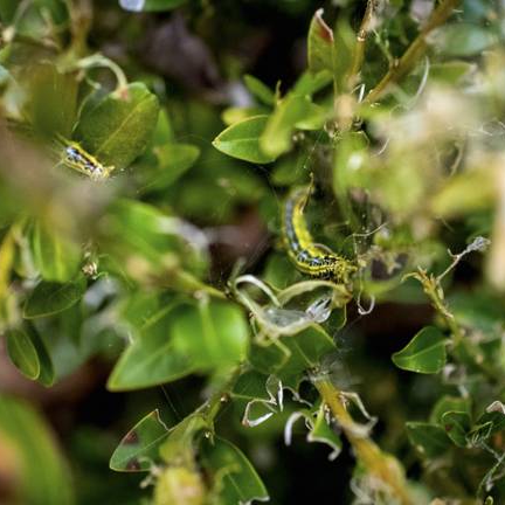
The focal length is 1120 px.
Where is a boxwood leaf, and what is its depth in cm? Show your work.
Pixel: (151, 359)
Endpoints: (109, 389), (173, 343)
Apparent size = sqrt((173 - 109)^2 + (389 - 343)^2) = 79 px
True size ≈ 1.4 cm
Depth = focal length * true size / apparent size = 1120 * 1.4 / 79 = 19.8 cm
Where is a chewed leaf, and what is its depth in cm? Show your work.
Pixel: (119, 125)
Endpoints: (89, 152), (154, 95)
Apparent size = sqrt((154 - 89)^2 + (152 - 95)^2) = 86 px
True size ≈ 1.8 cm
Depth = focal length * true size / apparent size = 1120 * 1.8 / 86 = 23.4 cm
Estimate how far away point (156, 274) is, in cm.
19.0
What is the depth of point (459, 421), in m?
0.250
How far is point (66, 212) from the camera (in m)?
0.185
